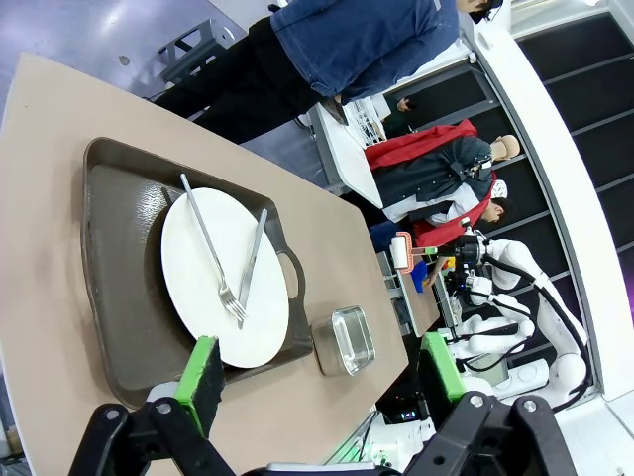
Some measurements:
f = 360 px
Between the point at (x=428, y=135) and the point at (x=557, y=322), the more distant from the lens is the point at (x=428, y=135).
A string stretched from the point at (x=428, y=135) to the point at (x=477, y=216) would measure 0.57 m.
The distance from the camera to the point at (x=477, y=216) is 1.98 m.
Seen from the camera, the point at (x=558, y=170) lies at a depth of 3.79 m.
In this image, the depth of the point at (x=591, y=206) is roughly 3.56 m.
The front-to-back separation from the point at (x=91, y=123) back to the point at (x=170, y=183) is 0.09 m.
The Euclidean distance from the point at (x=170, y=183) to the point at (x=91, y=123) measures 0.14 m.
